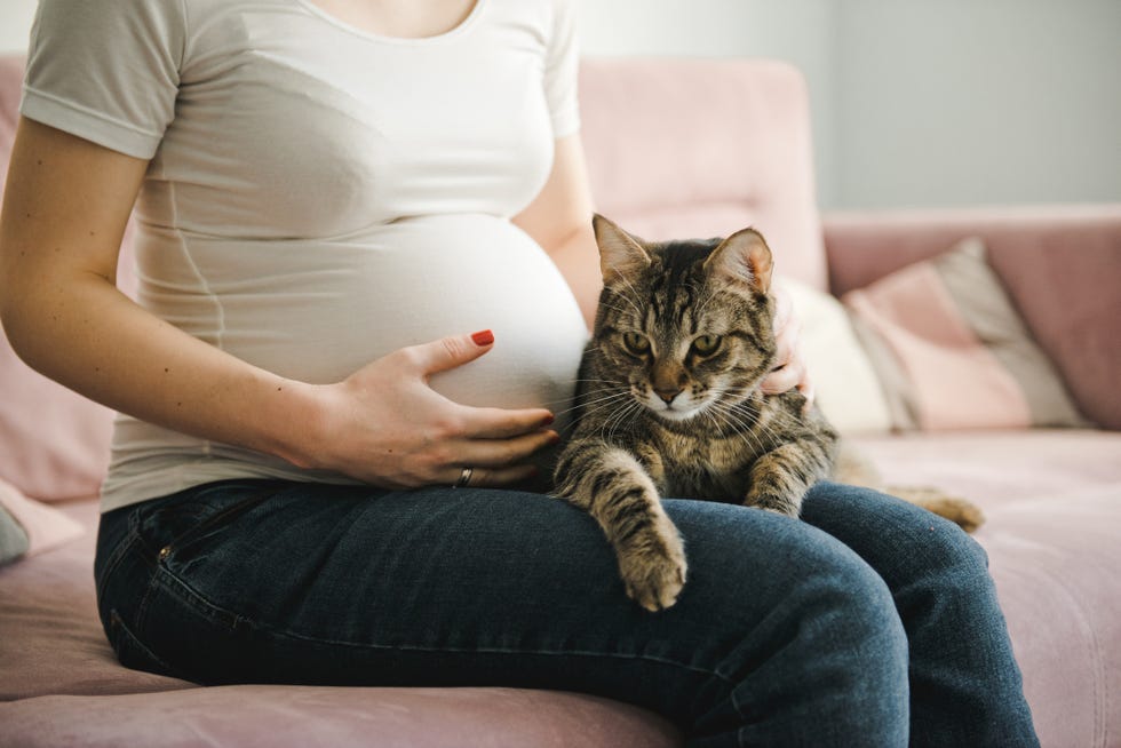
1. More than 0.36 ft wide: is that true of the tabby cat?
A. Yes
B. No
A
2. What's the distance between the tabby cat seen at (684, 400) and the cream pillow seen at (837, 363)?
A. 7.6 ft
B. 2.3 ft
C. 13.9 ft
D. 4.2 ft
B
